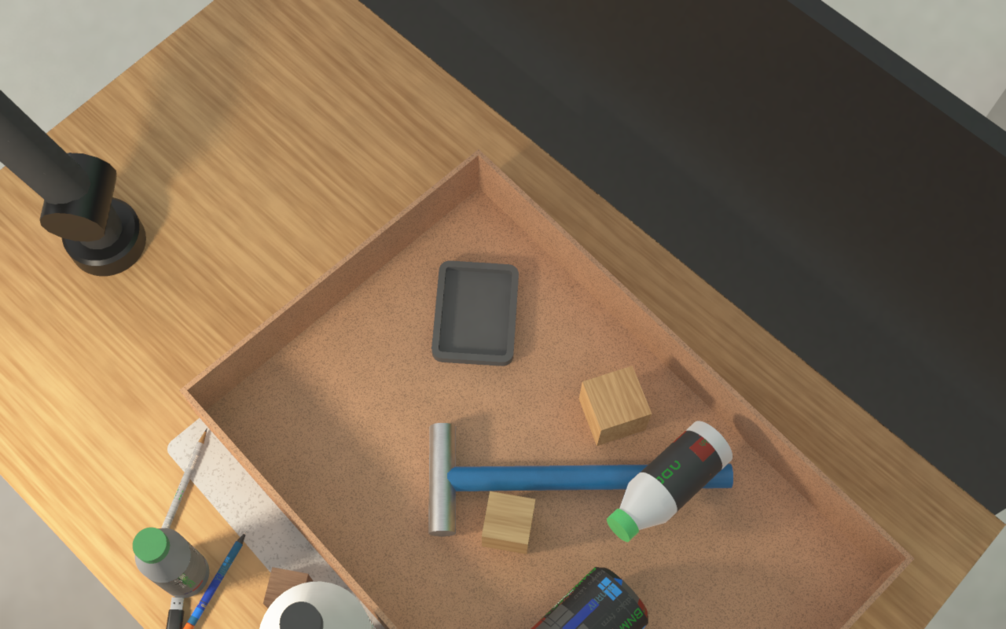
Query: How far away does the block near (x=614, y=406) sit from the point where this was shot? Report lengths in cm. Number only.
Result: 122
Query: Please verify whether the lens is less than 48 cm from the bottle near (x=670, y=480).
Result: no
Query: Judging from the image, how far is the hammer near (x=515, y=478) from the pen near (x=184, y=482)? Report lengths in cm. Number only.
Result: 33
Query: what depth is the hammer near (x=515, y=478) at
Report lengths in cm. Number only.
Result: 122
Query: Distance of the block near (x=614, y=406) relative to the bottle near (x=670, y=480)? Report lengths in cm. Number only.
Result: 10
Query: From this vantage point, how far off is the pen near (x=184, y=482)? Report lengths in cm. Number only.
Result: 123
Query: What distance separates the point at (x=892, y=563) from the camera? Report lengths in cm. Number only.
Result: 118
